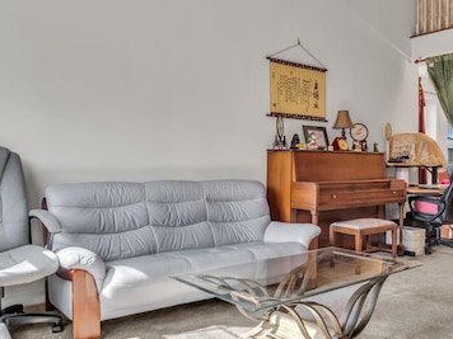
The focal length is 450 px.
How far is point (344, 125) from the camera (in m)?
5.105
